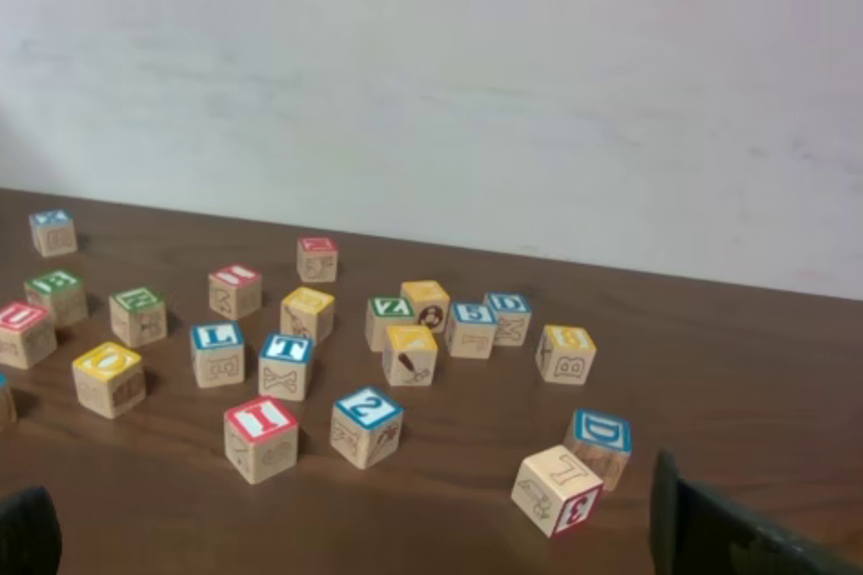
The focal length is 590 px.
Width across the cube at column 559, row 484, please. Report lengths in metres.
Roughly 0.045 m.
